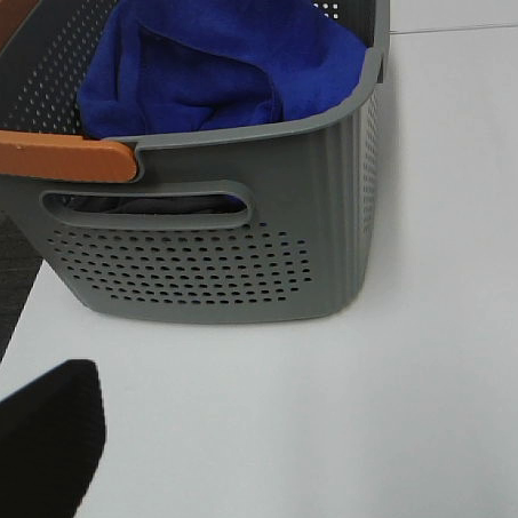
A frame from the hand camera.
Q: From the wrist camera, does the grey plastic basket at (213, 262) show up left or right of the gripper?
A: Left.
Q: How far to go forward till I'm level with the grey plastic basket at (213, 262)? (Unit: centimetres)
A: 23.2 cm.
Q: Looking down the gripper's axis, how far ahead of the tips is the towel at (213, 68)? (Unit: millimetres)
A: 380 mm.
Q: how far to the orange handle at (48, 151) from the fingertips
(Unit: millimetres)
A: 226 mm.
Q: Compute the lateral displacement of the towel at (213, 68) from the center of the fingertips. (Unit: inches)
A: 3.4 in to the left.
